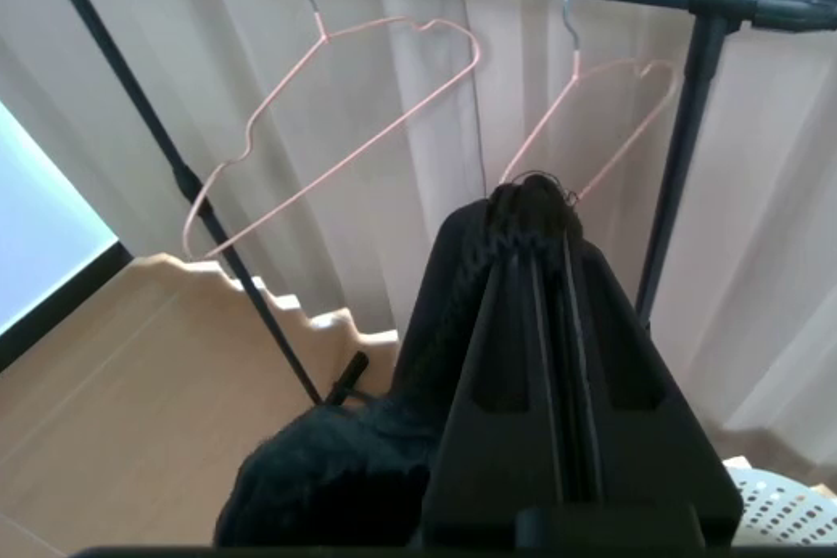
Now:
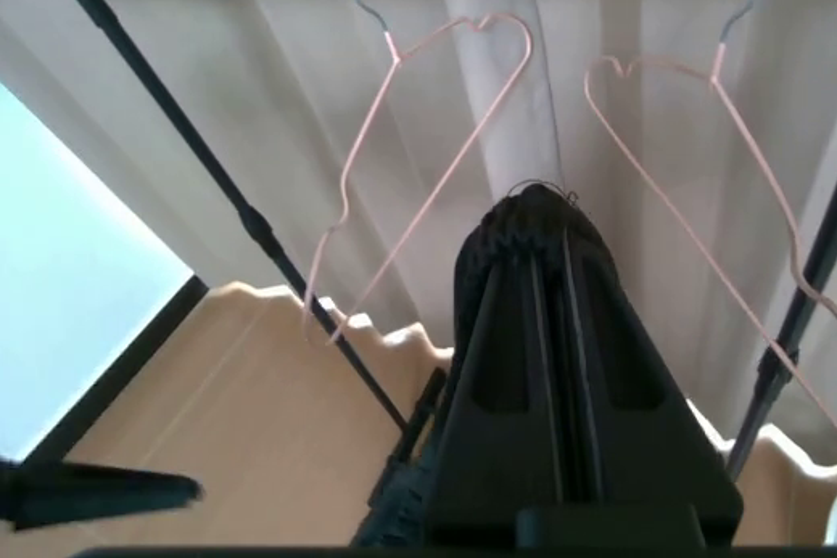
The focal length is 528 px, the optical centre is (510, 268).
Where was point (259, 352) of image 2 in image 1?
[180, 325]
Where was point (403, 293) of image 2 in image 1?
[331, 275]
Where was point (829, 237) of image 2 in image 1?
[661, 223]
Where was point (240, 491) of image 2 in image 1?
[143, 460]
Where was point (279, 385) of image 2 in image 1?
[197, 358]
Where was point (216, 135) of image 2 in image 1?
[157, 100]
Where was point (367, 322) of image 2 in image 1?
[296, 304]
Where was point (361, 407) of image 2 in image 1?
[279, 385]
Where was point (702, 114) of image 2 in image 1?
[601, 127]
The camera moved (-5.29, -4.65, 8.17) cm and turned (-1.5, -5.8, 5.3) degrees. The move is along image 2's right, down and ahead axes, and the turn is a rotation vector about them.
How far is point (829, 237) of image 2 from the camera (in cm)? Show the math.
Match in image 1: (661, 223)
Lens distortion: small
Without the rotation = (661, 223) rotated by (1.5, 5.8, -5.3) degrees = (716, 190)
Parallax in x = 716 - 829 = -113 px
Pixels from centre = 716 - 510 = 206 px
Depth = (focal length * move right - pixels from centre * move ahead) / parallax = (528 * (-5.29) - 206 * 8.17) / (-113) = (-2793.12 - 1683.02) / (-113) = -4476.14 / (-113) = 39.6 cm
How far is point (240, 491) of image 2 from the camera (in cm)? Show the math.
Match in image 1: (143, 460)
Lens distortion: small
Without the rotation = (143, 460) rotated by (1.5, 5.8, -5.3) degrees = (237, 462)
Parallax in y = 462 - 491 = -29 px
Pixels from centre = 462 - 268 = 194 px
Depth = (focal length * move down - pixels from centre * move ahead) / parallax = (528 * (-4.65) - 194 * 8.17) / (-29) = (-2455.2 - 1584.98) / (-29) = -4040.18 / (-29) = 139.3 cm
